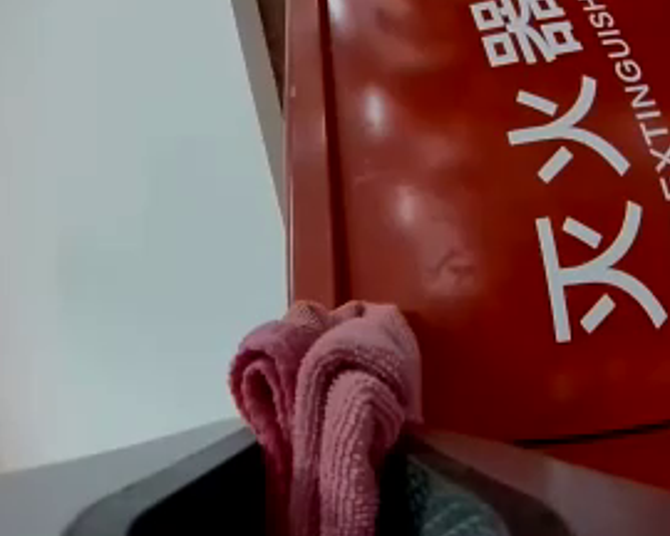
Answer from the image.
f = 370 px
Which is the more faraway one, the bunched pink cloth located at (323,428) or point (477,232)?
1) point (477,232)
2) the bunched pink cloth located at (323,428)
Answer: 1
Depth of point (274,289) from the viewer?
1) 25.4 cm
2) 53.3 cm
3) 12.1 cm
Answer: 2
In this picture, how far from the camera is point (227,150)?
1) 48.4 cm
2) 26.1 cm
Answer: 1
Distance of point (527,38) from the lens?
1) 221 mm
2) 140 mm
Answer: 2
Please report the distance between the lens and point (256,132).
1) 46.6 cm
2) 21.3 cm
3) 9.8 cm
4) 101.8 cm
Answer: 1
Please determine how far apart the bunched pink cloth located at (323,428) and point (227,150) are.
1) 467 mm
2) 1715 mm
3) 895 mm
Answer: 1
